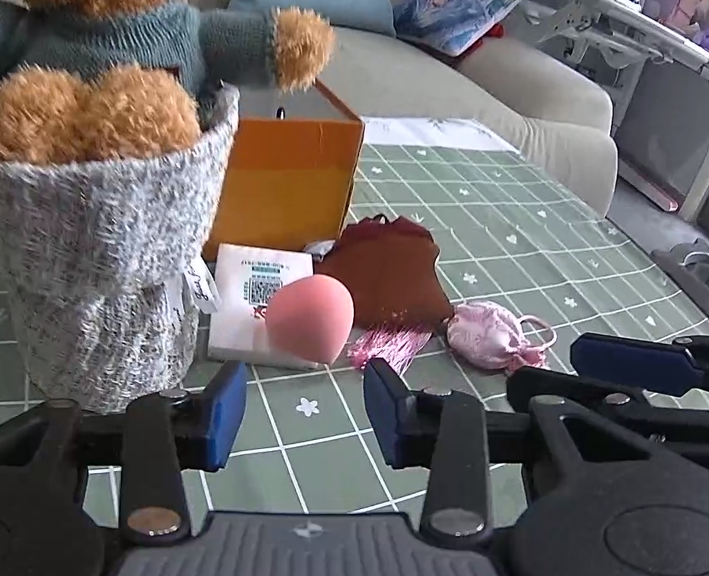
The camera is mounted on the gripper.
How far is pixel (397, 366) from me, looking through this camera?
About 34 cm.
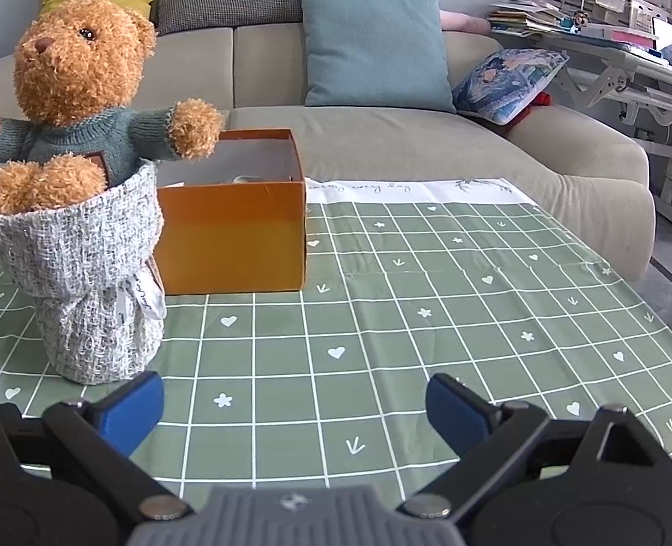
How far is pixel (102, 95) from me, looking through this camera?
About 27 cm.
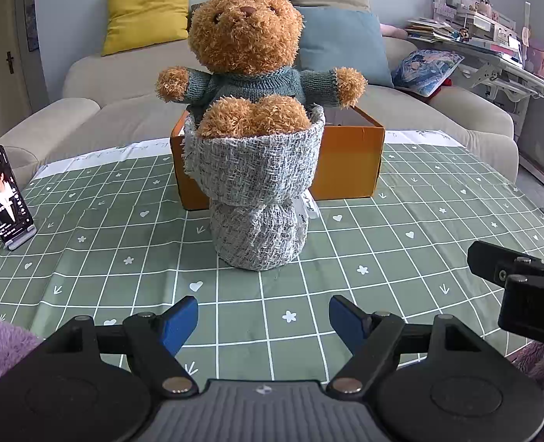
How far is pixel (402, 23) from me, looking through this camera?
About 127 cm.
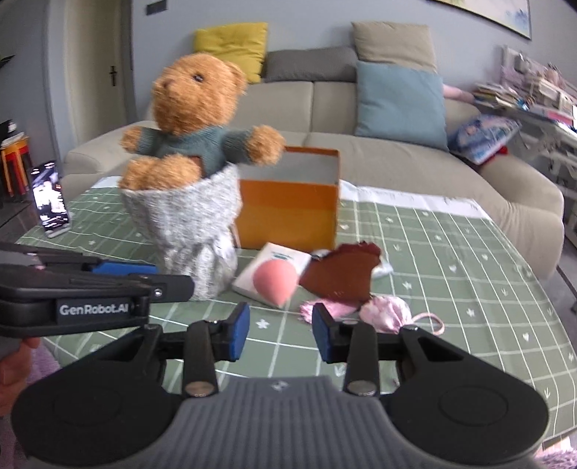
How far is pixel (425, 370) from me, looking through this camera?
About 6 cm.
